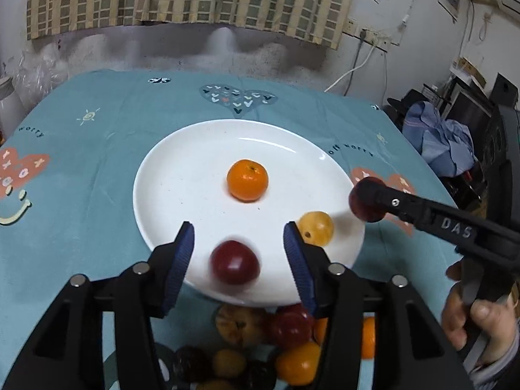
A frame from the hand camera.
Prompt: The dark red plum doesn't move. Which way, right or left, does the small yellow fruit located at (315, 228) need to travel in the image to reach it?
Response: Left.

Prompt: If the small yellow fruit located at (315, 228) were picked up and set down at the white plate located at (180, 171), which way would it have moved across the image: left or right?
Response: Left.

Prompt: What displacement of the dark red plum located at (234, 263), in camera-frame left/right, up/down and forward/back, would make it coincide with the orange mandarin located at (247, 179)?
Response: Right: 1.3 centimetres / up: 5.7 centimetres / forward: 7.8 centimetres.

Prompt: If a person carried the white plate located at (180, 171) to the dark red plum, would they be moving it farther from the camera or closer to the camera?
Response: Closer.

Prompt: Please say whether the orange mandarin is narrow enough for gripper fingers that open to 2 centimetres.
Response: No.

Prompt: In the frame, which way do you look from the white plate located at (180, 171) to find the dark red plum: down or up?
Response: Down.

